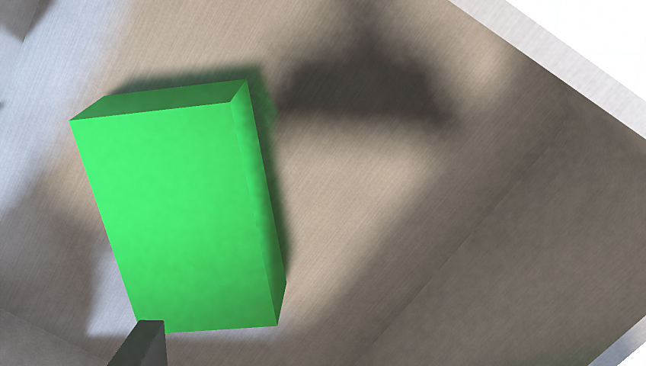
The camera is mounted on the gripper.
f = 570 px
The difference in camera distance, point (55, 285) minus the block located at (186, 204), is 5 centimeters.
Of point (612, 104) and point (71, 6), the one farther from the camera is point (71, 6).
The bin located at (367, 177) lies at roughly 18 centimeters from the camera.
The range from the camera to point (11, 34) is 16 centimeters.
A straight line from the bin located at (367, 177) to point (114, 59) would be 9 centimeters long.
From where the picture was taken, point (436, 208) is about 19 centimeters away.
